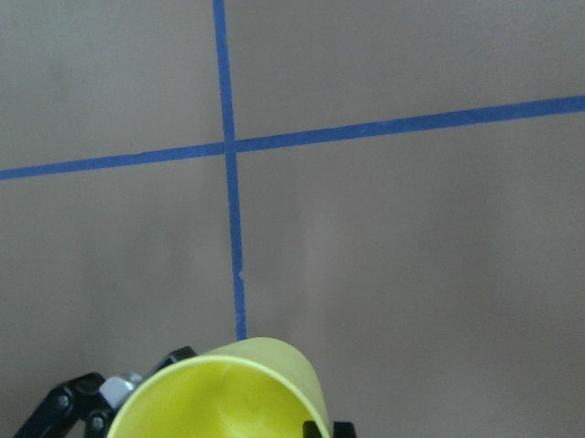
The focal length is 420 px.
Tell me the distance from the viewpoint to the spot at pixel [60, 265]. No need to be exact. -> 42 centimeters
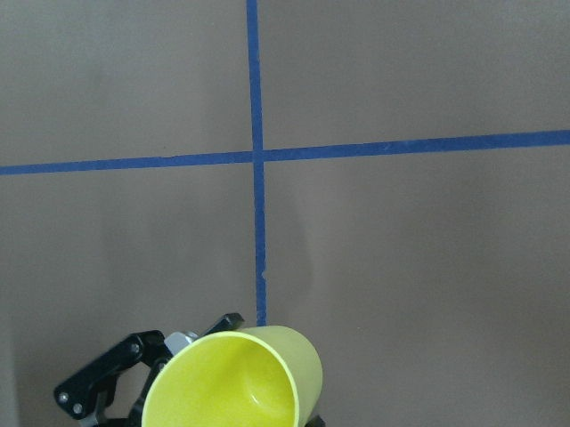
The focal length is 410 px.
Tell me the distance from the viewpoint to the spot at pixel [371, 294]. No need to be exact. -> 33 centimeters
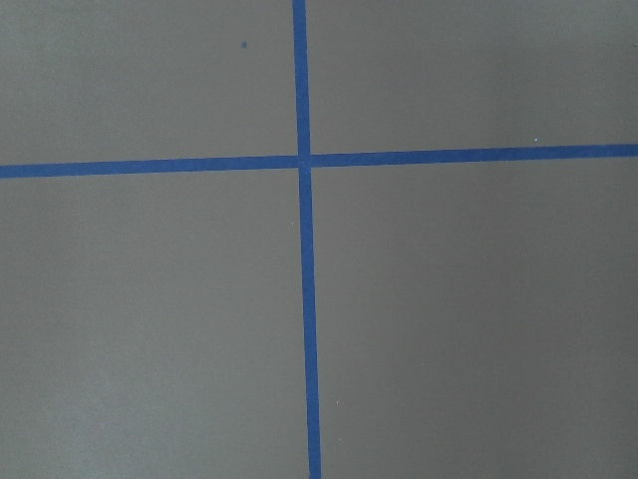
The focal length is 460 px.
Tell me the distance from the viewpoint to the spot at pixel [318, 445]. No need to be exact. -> 39 centimeters
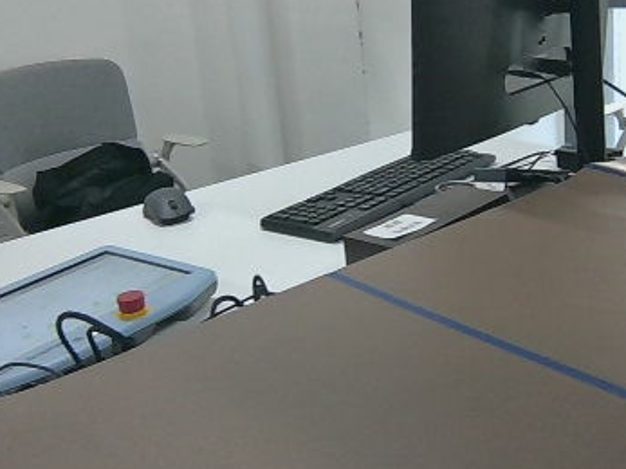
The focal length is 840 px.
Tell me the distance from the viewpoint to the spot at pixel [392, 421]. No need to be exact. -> 53 centimeters
